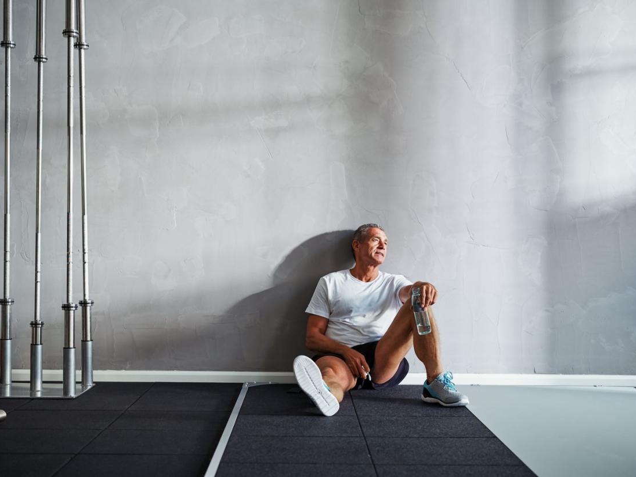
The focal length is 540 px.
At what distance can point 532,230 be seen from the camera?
322 cm

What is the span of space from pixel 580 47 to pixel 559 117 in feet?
1.44

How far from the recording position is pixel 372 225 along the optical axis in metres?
3.12

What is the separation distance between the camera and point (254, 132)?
10.5 ft

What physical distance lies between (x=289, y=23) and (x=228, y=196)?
3.56 ft

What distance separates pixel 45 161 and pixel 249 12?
1503 millimetres

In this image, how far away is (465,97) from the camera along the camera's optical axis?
3227mm

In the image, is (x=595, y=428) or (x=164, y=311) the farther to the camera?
(x=164, y=311)

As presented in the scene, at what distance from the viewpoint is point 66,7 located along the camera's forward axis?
2.89 m

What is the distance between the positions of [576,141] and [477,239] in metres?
0.83

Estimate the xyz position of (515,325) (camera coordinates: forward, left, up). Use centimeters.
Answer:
(321, -116, -51)

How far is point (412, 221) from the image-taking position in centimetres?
321

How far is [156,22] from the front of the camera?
320cm

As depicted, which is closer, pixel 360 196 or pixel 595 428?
pixel 595 428

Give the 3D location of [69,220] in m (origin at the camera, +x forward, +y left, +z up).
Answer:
(2.92, 1.35, 0.10)

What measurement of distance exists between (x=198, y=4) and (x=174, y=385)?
7.34 ft

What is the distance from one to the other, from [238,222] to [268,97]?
0.76 meters

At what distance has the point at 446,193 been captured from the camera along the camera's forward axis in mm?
3216

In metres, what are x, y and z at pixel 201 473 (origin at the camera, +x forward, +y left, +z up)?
(1.90, 0.41, -0.83)

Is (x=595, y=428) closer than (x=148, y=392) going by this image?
Yes

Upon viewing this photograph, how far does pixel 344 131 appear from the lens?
3.21 m
